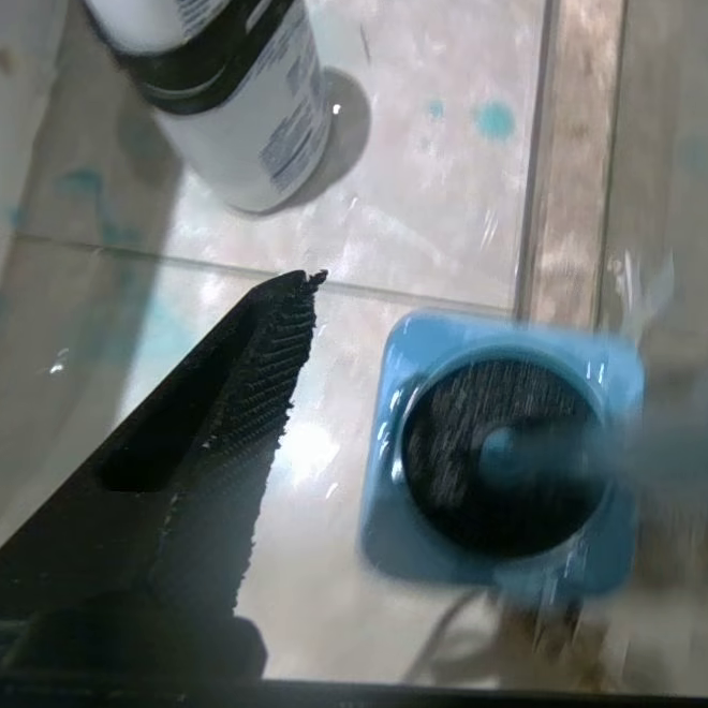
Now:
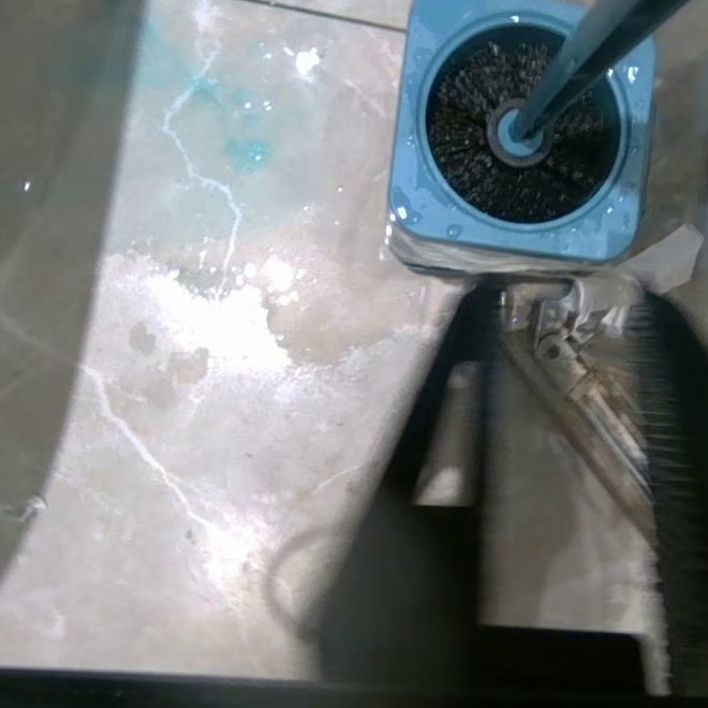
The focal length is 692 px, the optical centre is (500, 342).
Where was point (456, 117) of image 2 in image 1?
[437, 446]
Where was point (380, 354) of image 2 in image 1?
[373, 632]
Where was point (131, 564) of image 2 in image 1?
out of view
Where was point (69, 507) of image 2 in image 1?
out of view
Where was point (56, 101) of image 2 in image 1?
[59, 377]
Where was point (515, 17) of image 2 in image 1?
[498, 344]
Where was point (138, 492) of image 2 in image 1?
out of view
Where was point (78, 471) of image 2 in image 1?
out of view
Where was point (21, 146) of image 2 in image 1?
[20, 422]
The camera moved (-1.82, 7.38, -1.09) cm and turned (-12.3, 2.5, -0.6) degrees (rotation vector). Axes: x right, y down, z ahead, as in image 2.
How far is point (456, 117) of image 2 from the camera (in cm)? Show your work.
Match in image 1: (437, 446)
Lens distortion: small
Corrected for the turn = (437, 446) rotated by (12.3, -2.5, 0.6) degrees = (407, 296)
Parallax in y = 296 − 117 = 179 px
Pixels from centre = 296 − 342 = -46 px
Depth = (focal length × move down − pixels from centre × move ahead) ÷ parallax = (692 × 7.38 − (-46) × (-1.09)) ÷ 179 = (5106.96 − 50.14) ÷ 179 = 5056.82 ÷ 179 = 28.3 cm
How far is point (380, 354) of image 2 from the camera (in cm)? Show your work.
Match in image 1: (373, 632)
Lens distortion: small
Corrected for the turn = (373, 632) rotated by (12.3, -2.5, 0.6) degrees = (348, 470)
Parallax in y = 470 − 354 = 116 px
Pixels from centre = 470 − 342 = 128 px
Depth = (focal length × move down − pixels from centre × move ahead) ÷ parallax = (692 × 7.38 − 128 × (-1.09)) ÷ 116 = (5106.96 − (-139.52)) ÷ 116 = 5246.48 ÷ 116 = 45.2 cm
